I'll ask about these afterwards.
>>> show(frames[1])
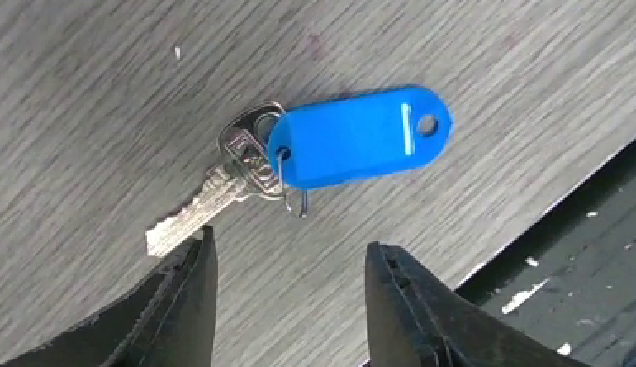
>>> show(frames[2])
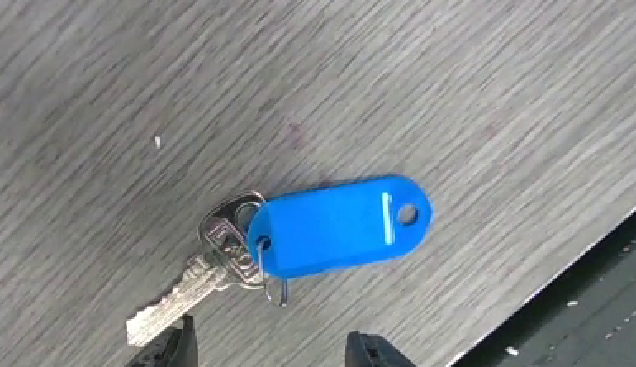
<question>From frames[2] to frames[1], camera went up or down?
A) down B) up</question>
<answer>A</answer>
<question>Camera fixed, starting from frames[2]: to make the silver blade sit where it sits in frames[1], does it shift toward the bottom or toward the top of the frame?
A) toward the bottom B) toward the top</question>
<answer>B</answer>
